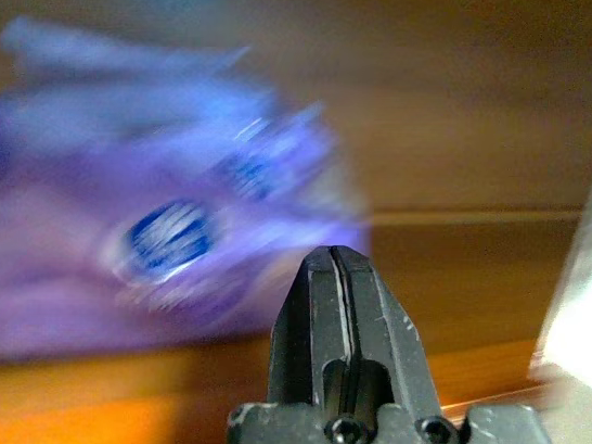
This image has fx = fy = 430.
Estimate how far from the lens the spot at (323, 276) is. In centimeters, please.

approximately 8.5 centimeters

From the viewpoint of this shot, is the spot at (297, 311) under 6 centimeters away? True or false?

false

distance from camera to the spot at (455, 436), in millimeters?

approximately 60 millimeters

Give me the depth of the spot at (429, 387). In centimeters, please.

approximately 6.6 centimeters

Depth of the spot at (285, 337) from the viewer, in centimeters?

approximately 7.5 centimeters

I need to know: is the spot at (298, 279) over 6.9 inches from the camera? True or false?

false

